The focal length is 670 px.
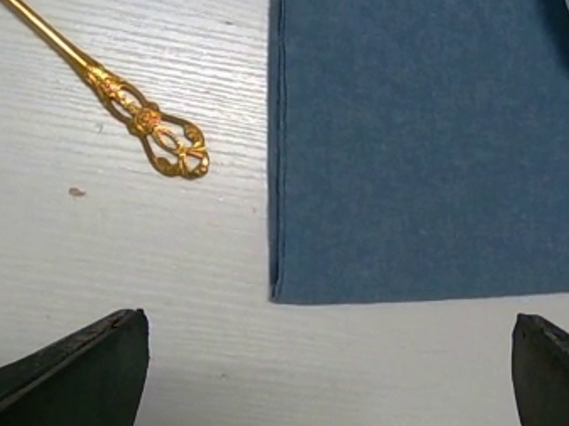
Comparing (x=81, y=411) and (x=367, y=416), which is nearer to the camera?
(x=81, y=411)

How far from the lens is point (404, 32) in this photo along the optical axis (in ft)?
1.07

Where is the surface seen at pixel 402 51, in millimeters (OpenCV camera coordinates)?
(59, -79, 327)

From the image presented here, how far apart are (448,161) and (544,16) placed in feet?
0.31

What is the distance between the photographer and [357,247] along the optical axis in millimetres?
323

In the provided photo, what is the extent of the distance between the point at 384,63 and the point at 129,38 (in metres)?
0.12

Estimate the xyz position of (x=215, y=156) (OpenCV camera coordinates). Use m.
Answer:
(-0.031, -0.025, 0.310)

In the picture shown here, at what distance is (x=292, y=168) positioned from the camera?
1.036 feet

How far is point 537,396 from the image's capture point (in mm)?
121

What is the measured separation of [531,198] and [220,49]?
0.18 metres

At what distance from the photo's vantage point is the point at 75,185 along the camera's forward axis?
297mm

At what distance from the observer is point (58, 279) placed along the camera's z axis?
29.5 cm

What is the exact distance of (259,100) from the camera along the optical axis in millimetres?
314

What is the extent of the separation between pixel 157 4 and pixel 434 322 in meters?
0.20

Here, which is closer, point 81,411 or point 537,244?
point 81,411

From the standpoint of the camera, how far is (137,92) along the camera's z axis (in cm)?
30.2

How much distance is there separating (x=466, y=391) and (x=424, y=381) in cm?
2.5

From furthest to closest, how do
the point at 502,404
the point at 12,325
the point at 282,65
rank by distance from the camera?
1. the point at 502,404
2. the point at 282,65
3. the point at 12,325

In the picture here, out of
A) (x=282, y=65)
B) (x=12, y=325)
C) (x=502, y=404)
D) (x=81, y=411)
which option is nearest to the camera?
(x=81, y=411)

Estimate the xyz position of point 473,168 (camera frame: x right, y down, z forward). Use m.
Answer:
(0.098, -0.023, 0.336)

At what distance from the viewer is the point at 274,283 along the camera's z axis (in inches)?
12.33

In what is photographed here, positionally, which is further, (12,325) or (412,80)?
(412,80)

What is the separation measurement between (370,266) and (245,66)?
111 mm
